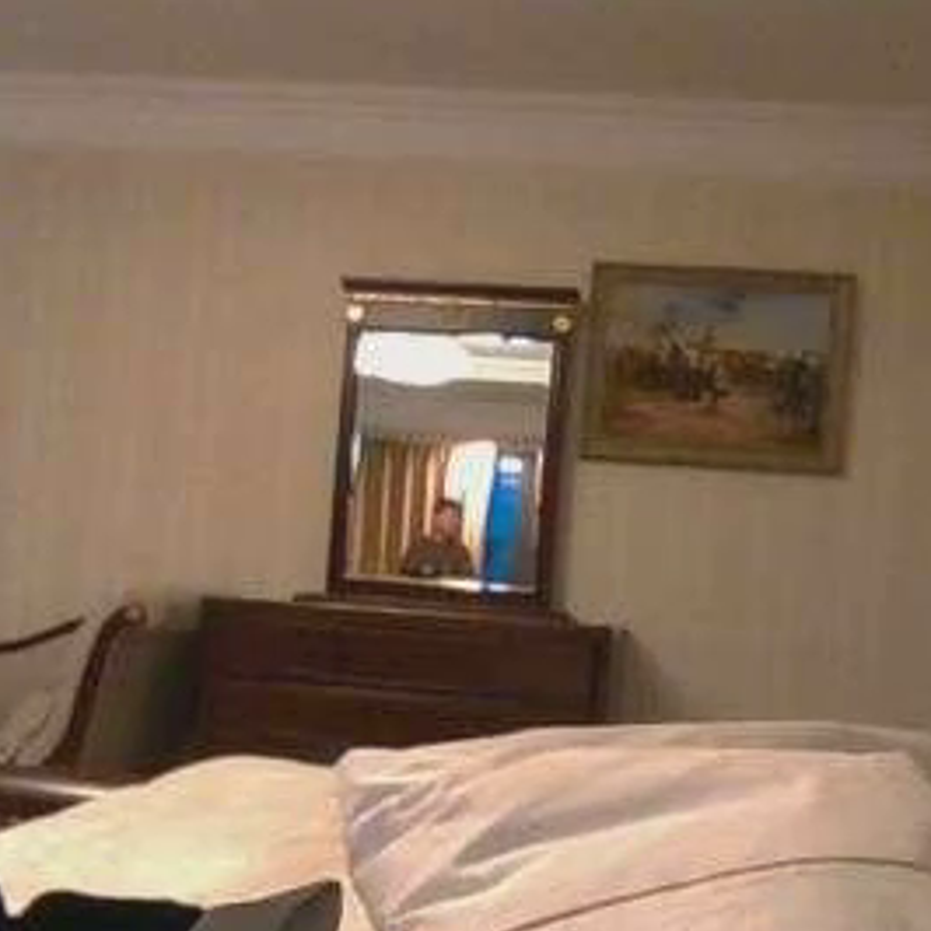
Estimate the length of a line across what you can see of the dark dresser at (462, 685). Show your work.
Physical span: about 110.7 cm
Endpoints: (199, 677), (605, 690)
Span in the image = sqrt((605 - 199)^2 + (690 - 677)^2) = 406 px
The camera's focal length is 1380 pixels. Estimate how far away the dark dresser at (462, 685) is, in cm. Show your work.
Depth = focal length * physical span / span in the image = 1380 * 110.7 / 406 = 376.3 cm
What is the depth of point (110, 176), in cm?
425.5
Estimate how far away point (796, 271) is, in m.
4.076
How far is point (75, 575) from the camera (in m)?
4.252
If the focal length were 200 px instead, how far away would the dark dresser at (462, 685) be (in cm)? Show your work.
Depth = focal length * physical span / span in the image = 200 * 110.7 / 406 = 54.5 cm
